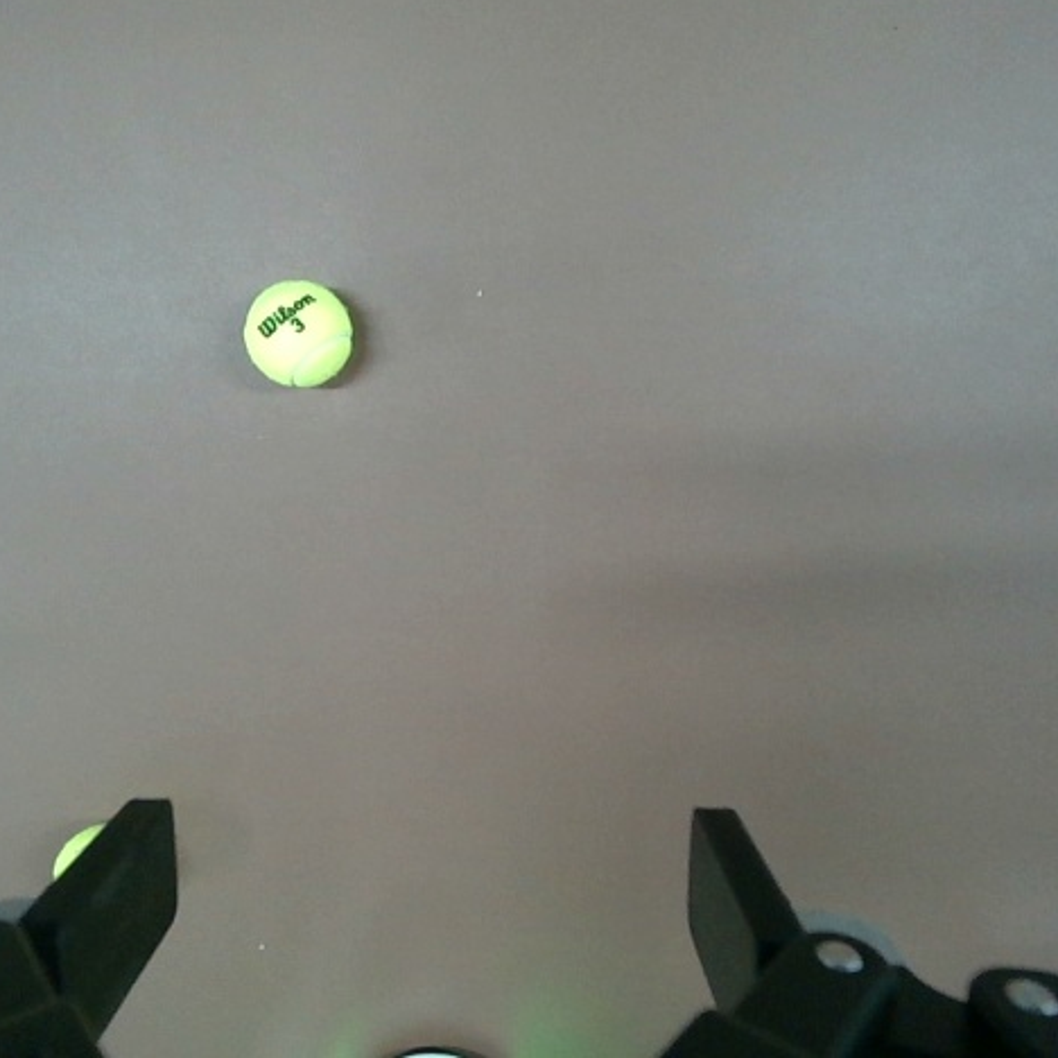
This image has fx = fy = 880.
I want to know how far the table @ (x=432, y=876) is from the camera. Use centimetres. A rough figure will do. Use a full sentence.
The camera sees the table @ (x=432, y=876) at a depth of 68 cm.
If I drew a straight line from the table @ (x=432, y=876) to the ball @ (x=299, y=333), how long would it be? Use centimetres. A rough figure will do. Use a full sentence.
The real-world distance between the table @ (x=432, y=876) and the ball @ (x=299, y=333) is approximately 42 cm.
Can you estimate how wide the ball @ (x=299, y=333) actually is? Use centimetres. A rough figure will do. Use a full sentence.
To fit around the ball @ (x=299, y=333), the fingers should spread 7 cm.
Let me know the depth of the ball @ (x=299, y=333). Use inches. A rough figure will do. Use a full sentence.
The camera is separated from the ball @ (x=299, y=333) by 22 in.
